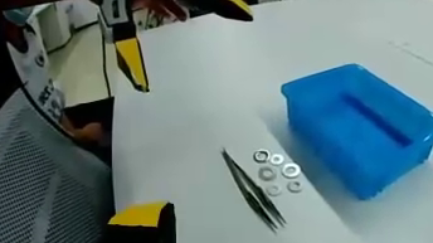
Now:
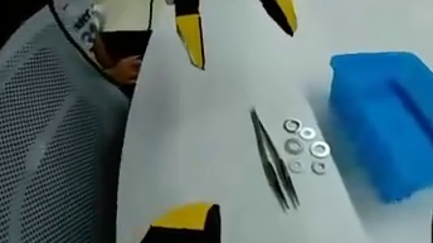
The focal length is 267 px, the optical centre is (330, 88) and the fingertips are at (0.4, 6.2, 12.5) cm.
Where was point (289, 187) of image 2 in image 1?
[273, 210]
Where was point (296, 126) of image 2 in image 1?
[265, 155]
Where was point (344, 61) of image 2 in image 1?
[294, 87]
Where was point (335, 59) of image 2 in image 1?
[285, 87]
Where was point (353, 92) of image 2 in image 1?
[309, 113]
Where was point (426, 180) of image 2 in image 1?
[394, 172]
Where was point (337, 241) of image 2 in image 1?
out of view
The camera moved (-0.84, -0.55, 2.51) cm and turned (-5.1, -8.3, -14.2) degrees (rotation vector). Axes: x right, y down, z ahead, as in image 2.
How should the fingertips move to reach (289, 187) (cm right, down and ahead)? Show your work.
Same point in image 1: (273, 210)
Lens distortion: too large to triangulate
Depth ≈ 22.2 cm
Right of the camera ≈ -3.6 cm
Down from the camera ≈ 8.8 cm
From the fingertips = (right, down, depth) - fingertips = (-3.6, 8.8, 22.2) - (0.4, 6.2, 12.5) = (-4.0, 2.6, 9.7) cm
Would closing now pinch that exact spot? no
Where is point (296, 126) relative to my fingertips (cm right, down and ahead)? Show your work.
Same point in image 1: (265, 155)
Lens distortion: too large to triangulate
Depth ≈ 28.1 cm
Right of the camera = (x - centre x) * depth / focal length = (296 - 330) * 28.1 / 267 = -3.6 cm
Down from the camera = (y - centre y) * depth / focal length = (126 - 88) * 28.1 / 267 = 4.0 cm
From the fingertips = (right, down, depth) - fingertips = (-3.6, 4.0, 28.1) - (0.4, 6.2, 12.5) = (-4.0, -2.2, 15.6) cm
Would closing now pinch that exact spot? no
